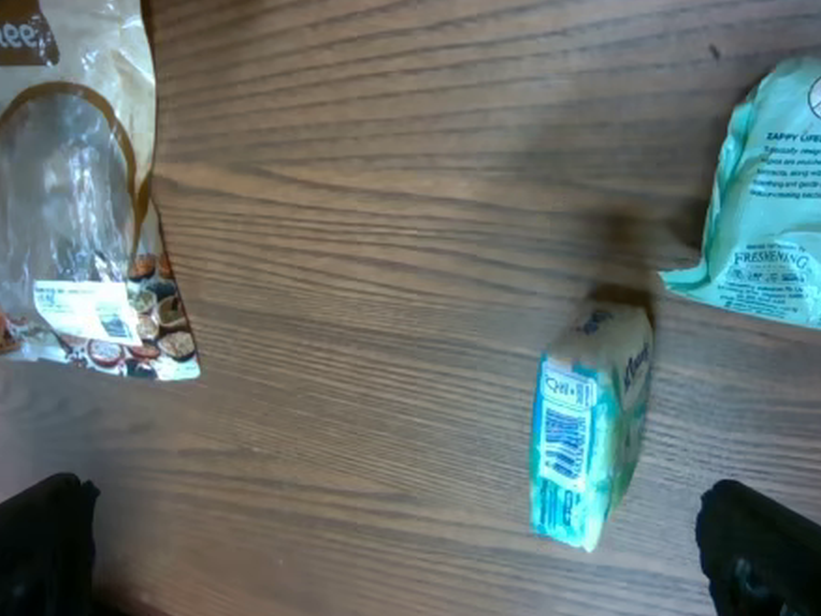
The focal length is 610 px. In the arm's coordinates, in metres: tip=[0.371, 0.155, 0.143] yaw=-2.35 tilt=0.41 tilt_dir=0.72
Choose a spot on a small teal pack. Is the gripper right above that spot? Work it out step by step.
Small teal pack: at (593, 371)
Going straight down, the gripper lands at: (577, 237)
Gap right in the image: about 0.015 m
Gap up in the image: about -0.024 m
Image right, in the arm's axes = (cos(yaw), sin(yaw)) = (cos(-2.35), sin(-2.35)) = (-0.703, -0.711)
Image up, in the arm's axes = (-sin(yaw), cos(yaw)) = (0.711, -0.703)
Move = gap right * image right + gap up * image up = 0.015 * (-0.703, -0.711) + (-0.024) * (0.711, -0.703) = (-0.028, 0.006) m
Goal = tip + move = (0.371, 0.155) + (-0.028, 0.006) = (0.343, 0.161) m
Length of the move = sqrt((-0.028)^2 + 0.006^2) = 0.029 m
Lined up (within 0.02 m)? 0.029 >= 0.02, so no
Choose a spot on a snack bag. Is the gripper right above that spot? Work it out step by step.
Snack bag: at (25, 73)
Going straight down, the gripper lands at: (577, 237)
Gap right in the image: about -0.254 m
Gap up in the image: about 0.052 m
Image right, in the arm's axes = (cos(yaw), sin(yaw)) = (cos(-2.35), sin(-2.35)) = (-0.703, -0.711)
Image up, in the arm's axes = (-sin(yaw), cos(yaw)) = (0.711, -0.703)
Move = gap right * image right + gap up * image up = -0.254 * (-0.703, -0.711) + 0.052 * (0.711, -0.703) = (0.216, 0.144) m
Goal = tip + move = (0.371, 0.155) + (0.216, 0.144) = (0.587, 0.299) m
Length of the move = sqrt(0.216^2 + 0.144^2) = 0.260 m
Lined up (within 0.02 m)? 0.260 >= 0.02, so no
